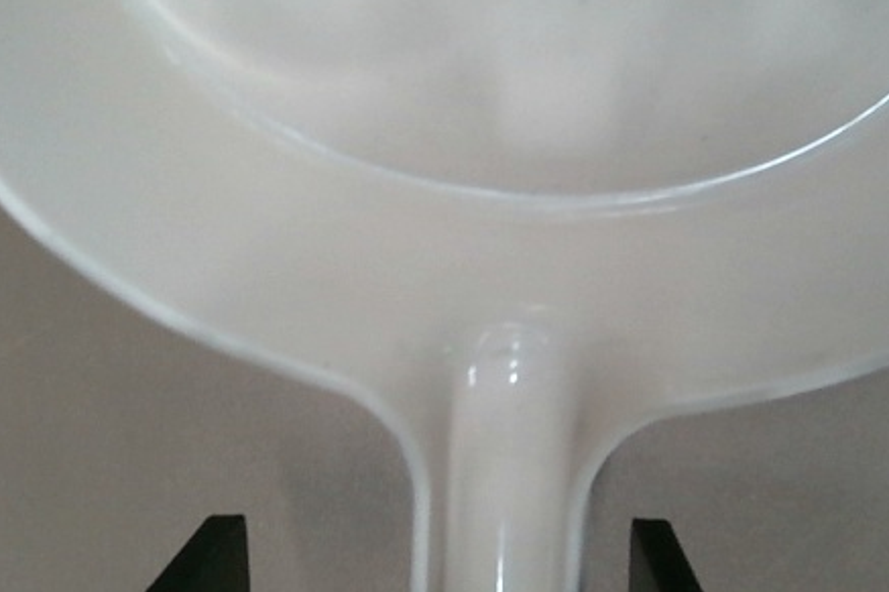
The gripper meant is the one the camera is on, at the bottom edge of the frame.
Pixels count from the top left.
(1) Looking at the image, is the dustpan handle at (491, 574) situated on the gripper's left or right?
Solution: right
